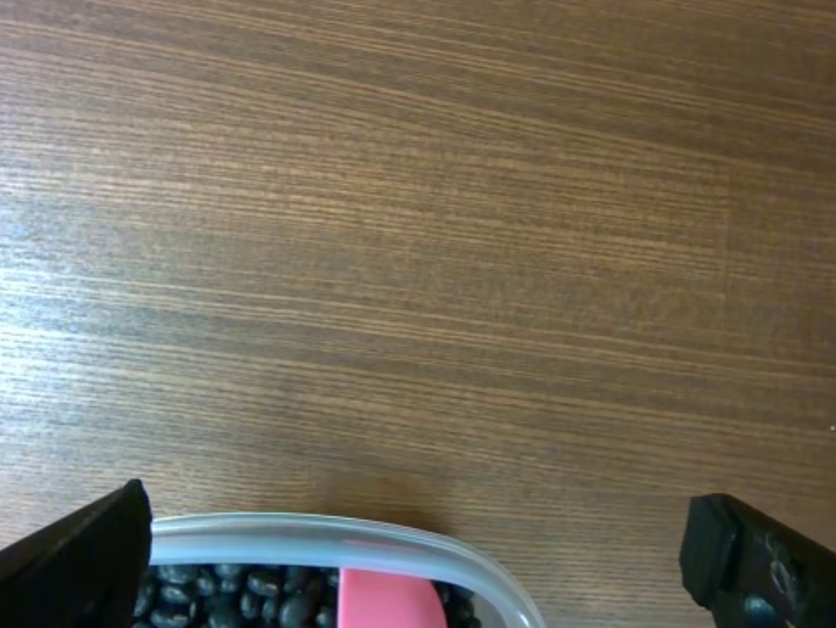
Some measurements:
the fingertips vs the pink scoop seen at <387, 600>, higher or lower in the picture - higher
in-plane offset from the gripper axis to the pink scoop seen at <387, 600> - 1.2 cm to the left and 8.1 cm down
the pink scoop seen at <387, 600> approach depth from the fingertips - 4.8 cm
